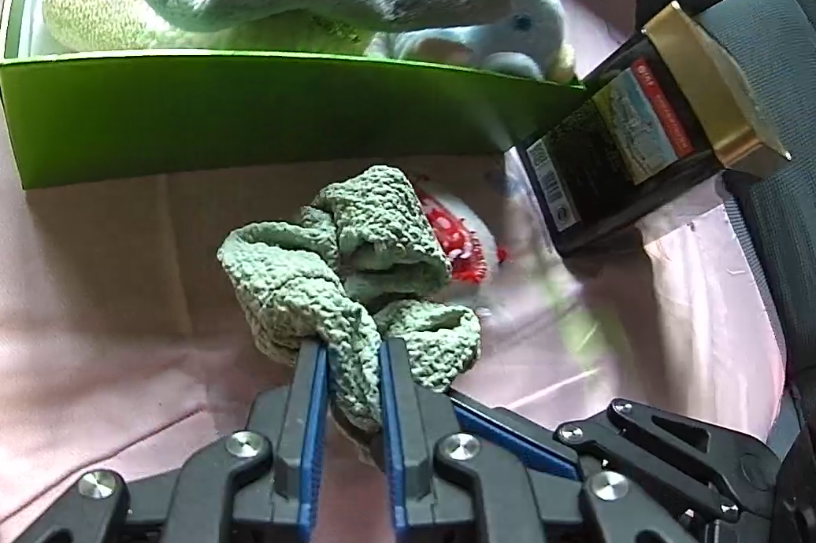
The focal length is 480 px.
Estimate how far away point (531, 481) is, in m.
0.069
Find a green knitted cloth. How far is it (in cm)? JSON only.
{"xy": [368, 254], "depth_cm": 14.1}
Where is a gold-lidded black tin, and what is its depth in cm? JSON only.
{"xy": [670, 112], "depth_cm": 20.7}
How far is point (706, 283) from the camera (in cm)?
38.6
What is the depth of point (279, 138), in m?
0.190
